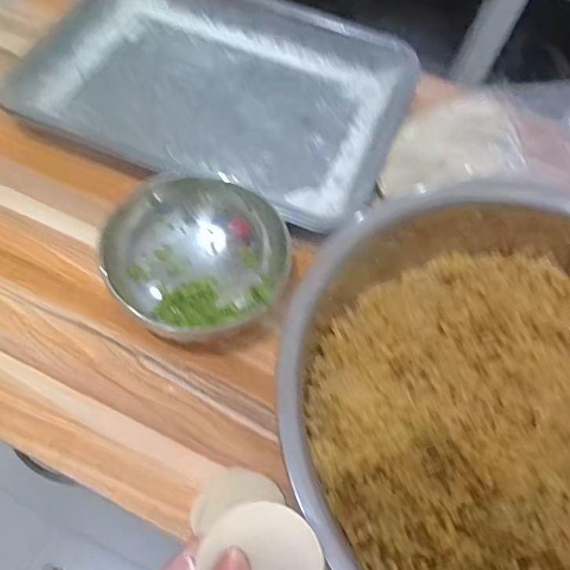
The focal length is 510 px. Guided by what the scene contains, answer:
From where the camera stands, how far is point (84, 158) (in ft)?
1.727

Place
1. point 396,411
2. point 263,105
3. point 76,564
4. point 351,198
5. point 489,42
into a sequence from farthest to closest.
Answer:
1. point 76,564
2. point 489,42
3. point 263,105
4. point 351,198
5. point 396,411

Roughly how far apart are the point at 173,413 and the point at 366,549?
0.176 meters

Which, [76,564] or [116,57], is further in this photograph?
[76,564]

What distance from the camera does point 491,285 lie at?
42.0cm

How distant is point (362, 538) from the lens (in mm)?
336

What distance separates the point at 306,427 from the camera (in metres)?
0.346

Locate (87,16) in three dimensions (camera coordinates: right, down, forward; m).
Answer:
(-0.242, -0.323, 0.619)

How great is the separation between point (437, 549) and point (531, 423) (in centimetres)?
11.3

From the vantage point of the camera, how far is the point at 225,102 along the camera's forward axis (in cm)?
59.5

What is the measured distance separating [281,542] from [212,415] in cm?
18.7

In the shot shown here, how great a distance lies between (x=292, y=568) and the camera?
0.745ft

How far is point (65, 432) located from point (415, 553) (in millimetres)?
276

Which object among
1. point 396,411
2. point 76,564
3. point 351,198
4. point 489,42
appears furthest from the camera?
point 76,564

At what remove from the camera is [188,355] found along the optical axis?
428 millimetres

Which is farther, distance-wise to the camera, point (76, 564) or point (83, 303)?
point (76, 564)

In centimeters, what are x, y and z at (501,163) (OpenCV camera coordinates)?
(19.8, -11.0, 50.3)

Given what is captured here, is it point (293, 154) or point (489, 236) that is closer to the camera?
point (489, 236)

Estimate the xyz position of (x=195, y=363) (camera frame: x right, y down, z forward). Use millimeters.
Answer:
(-78, 68, 426)

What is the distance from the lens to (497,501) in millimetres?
365

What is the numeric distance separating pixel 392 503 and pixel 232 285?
0.700 feet

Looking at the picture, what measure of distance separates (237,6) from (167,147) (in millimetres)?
242

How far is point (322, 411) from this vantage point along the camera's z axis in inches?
14.20
